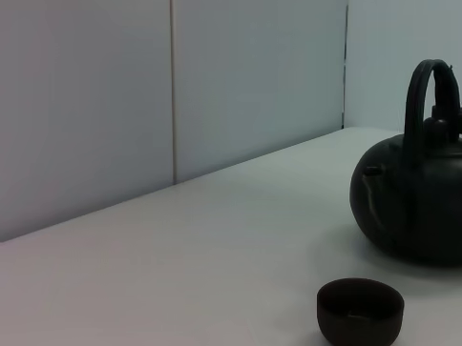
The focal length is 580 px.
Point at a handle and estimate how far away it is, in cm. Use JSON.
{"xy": [415, 108], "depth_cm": 41.4}
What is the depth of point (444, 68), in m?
0.45
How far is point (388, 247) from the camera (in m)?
0.43
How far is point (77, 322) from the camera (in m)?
0.36
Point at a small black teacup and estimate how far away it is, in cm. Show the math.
Location: (360, 310)
Endpoints: (317, 312), (403, 312)
Span in pixels = 403 - 317 = 86 px
True span ≈ 4.8 cm
Depth = focal length × true span / span in pixels = 580 × 4.8 / 86 = 32.4 cm
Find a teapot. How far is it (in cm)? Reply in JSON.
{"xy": [434, 197], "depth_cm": 40.2}
